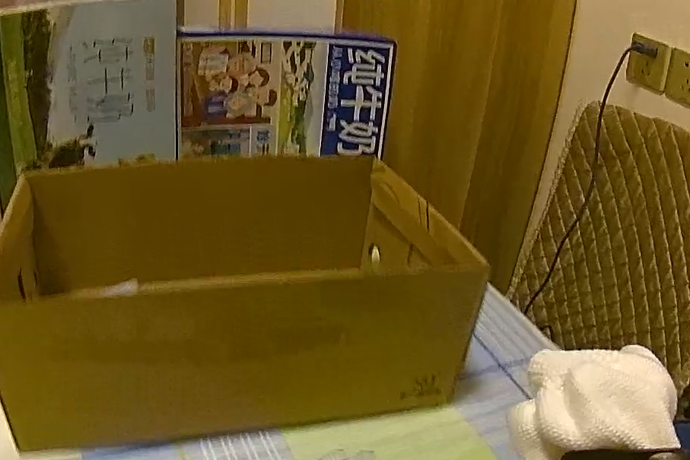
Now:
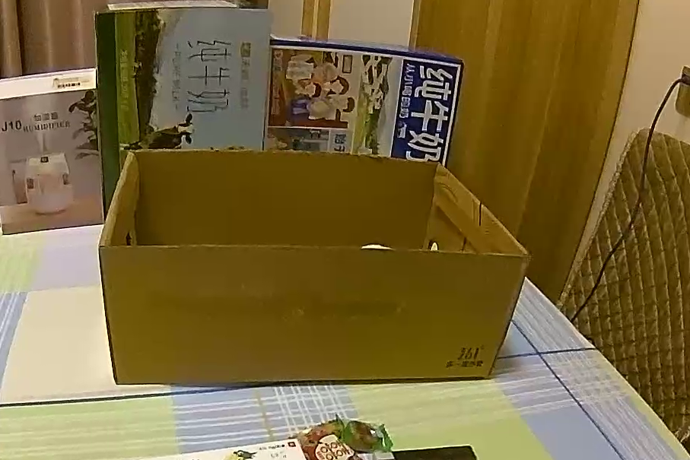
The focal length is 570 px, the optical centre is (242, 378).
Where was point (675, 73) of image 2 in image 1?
[626, 40]
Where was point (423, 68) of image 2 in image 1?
[351, 51]
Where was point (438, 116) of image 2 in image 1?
[371, 103]
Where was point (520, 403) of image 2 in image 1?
[486, 429]
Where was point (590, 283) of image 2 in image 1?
[544, 268]
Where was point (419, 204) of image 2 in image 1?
[355, 207]
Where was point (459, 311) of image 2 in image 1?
[410, 337]
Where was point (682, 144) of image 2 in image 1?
[636, 115]
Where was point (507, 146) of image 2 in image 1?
[446, 128]
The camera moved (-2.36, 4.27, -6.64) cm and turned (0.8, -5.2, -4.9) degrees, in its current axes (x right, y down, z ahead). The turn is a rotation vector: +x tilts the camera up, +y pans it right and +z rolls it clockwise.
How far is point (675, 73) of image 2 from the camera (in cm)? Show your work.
Match in image 1: (626, 40)
Lens distortion: too large to triangulate
Estimated depth: about 69.4 cm
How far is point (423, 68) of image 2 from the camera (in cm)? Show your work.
Match in image 1: (351, 51)
Lens distortion: too large to triangulate
Estimated depth: about 65.9 cm
